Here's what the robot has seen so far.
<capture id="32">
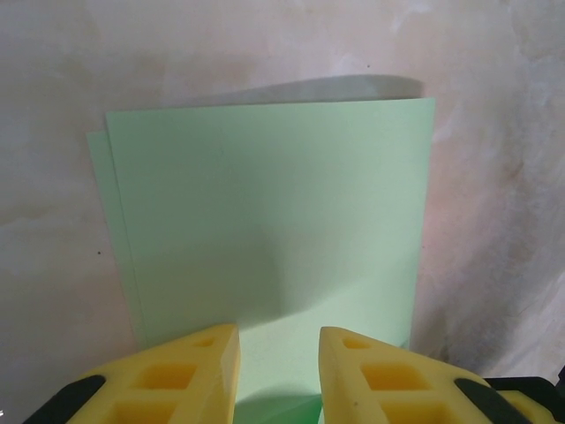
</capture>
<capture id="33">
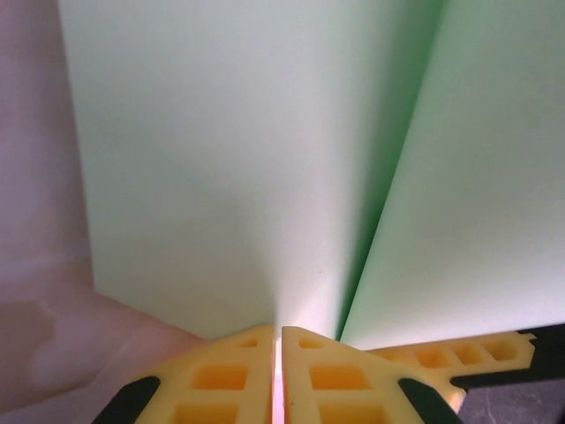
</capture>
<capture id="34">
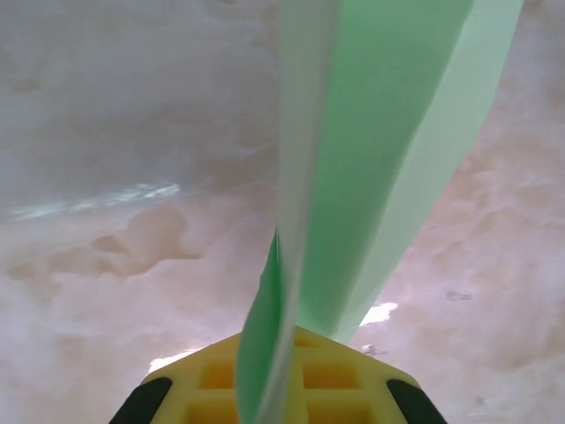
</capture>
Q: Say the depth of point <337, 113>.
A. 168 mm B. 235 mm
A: A
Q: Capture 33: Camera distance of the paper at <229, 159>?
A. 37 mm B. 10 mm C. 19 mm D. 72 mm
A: D
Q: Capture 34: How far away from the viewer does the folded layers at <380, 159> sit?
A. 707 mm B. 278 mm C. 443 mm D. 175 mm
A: D
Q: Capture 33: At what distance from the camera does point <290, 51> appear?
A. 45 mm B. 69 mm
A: B
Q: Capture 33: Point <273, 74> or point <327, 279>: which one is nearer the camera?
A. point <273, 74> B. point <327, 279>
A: A
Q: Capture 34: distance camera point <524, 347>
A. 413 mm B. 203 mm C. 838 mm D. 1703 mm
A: B
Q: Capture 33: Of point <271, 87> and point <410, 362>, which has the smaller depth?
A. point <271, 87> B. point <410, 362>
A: A
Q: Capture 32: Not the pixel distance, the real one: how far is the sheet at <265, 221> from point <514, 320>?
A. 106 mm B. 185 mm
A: B
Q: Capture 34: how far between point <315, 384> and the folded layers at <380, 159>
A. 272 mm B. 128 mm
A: B
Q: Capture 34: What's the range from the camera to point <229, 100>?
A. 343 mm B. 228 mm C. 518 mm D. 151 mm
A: D
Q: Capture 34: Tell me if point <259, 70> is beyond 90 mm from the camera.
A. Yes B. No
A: A
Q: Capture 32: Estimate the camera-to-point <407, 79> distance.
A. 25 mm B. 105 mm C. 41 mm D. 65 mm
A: B
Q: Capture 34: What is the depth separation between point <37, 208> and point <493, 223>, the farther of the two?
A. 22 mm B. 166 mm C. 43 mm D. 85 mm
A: C
